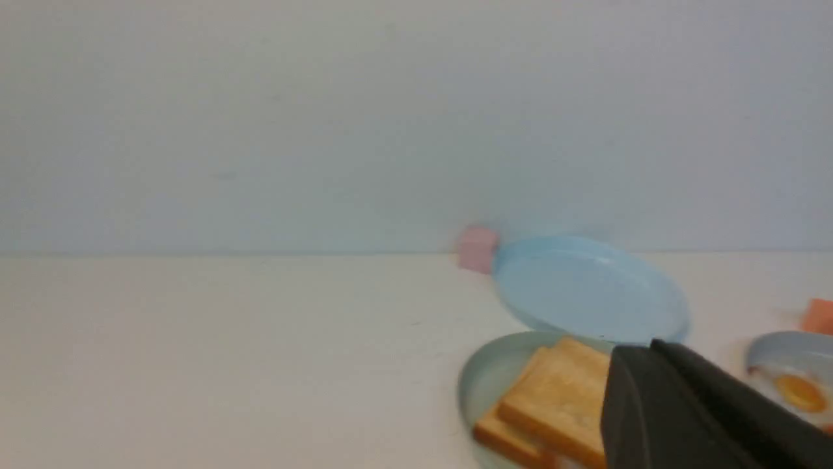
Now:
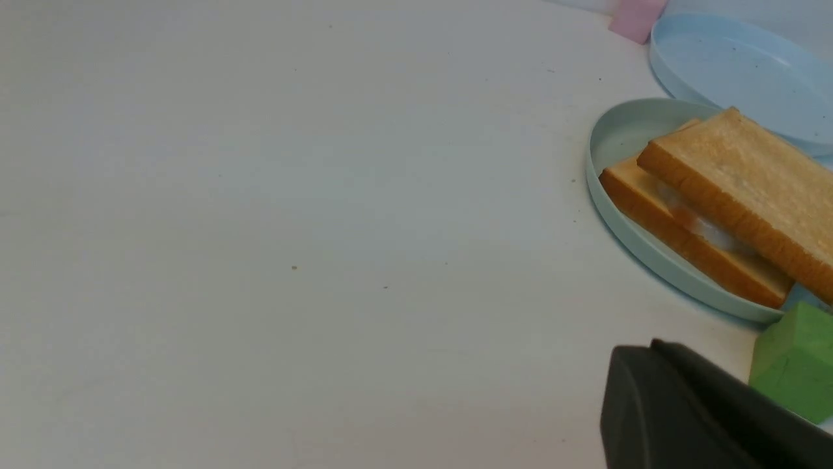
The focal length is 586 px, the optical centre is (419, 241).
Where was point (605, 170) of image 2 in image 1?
[476, 425]
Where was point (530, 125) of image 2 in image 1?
[407, 386]
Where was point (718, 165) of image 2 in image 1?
[560, 406]
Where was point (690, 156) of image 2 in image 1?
[535, 405]
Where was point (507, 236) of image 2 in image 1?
out of view
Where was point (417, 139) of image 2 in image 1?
[307, 434]
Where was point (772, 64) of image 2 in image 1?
[597, 264]
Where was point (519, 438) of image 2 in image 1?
out of view
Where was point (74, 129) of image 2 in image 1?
out of view
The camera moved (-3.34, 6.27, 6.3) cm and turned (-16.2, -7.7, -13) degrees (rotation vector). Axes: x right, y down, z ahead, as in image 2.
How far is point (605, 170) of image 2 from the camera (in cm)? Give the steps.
In image 1: (476, 425)
Lens distortion: small
Without the rotation = (476, 425) rotated by (16.2, 7.7, 13) degrees = (529, 273)
Disparity in y = 273 − 170 = 103 px
Pixels from centre = 273 − 241 = 32 px
Depth = (focal length × move down − pixels from centre × move ahead) / disparity = (586 × 6.27 − 32 × 6.3) / 103 = (3674.22 − 201.6) / 103 = 3472.62 / 103 = 33.7 cm
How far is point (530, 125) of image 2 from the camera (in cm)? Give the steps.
In image 1: (407, 386)
Lens distortion: small
Without the rotation = (407, 386) rotated by (16.2, 7.7, 13) degrees = (472, 221)
Disparity in y = 221 − 125 = 96 px
Pixels from centre = 221 − 241 = -20 px
Depth = (focal length × move down − pixels from centre × move ahead) / disparity = (586 × 6.27 − (-20) × 6.3) / 96 = (3674.22 − (-126)) / 96 = 3800.22 / 96 = 39.6 cm
